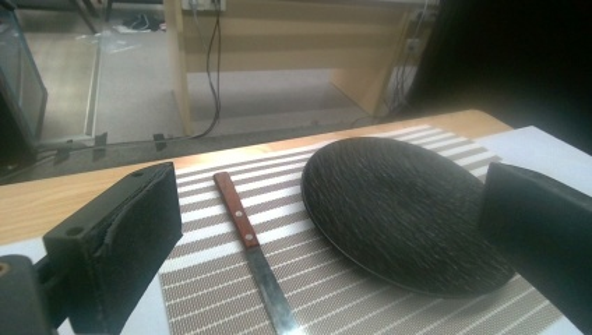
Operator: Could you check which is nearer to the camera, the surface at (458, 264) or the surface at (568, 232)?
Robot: The surface at (568, 232)
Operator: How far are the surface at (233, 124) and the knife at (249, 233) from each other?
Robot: ~140.4 cm
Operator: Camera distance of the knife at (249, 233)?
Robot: ~25.6 cm
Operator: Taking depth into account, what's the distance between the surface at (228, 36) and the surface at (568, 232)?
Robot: ~145.0 cm
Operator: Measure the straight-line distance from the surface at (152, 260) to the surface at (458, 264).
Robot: ~25.3 cm
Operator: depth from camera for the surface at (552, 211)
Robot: ~7.0 cm
